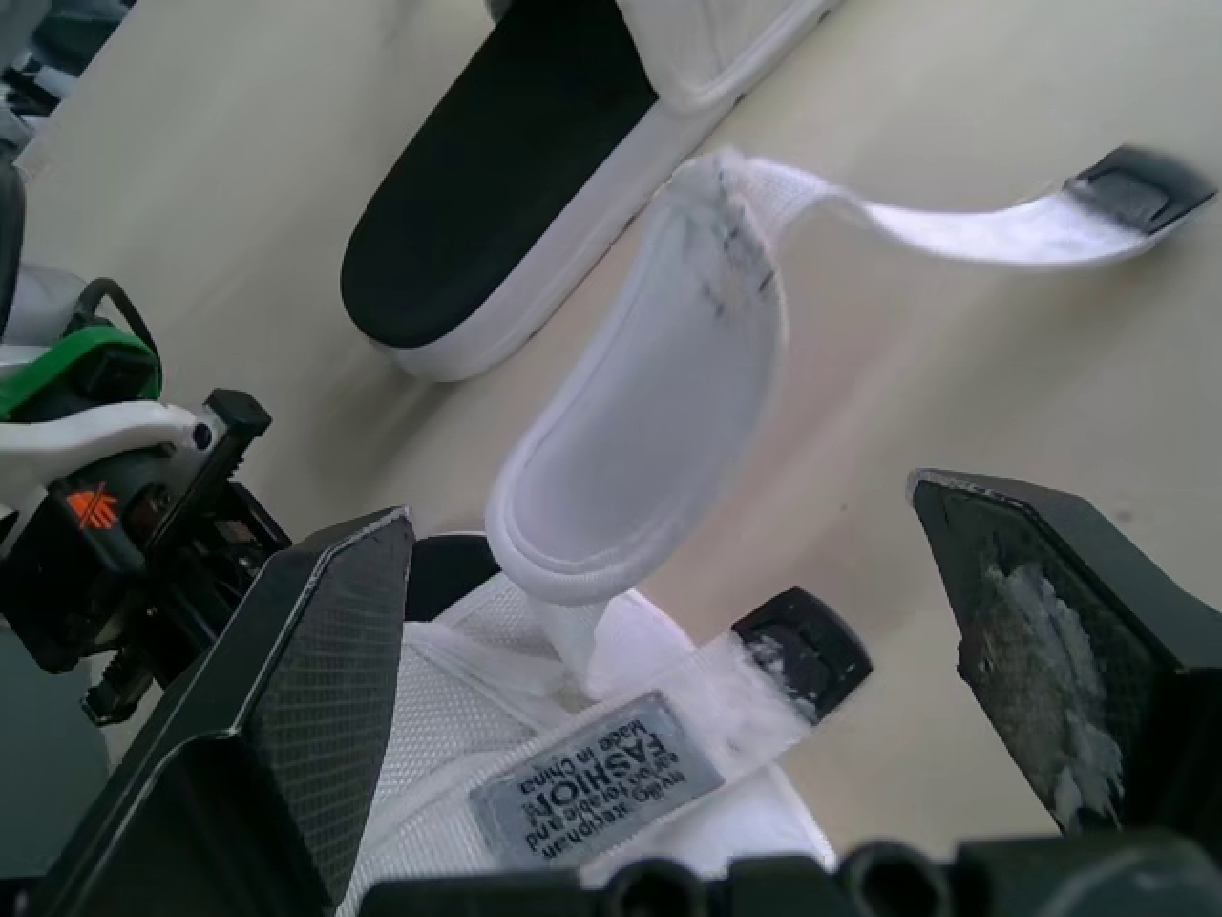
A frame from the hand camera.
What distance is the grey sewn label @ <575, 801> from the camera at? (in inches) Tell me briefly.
Seen from the camera, the grey sewn label @ <575, 801> lies at a depth of 5.1 inches.
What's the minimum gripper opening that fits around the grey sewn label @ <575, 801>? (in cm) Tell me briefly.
The grey sewn label @ <575, 801> is roughly 1.9 centimeters across.
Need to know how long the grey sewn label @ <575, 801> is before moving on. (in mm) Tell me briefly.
Along its longest axis, the grey sewn label @ <575, 801> measures 41 millimeters.
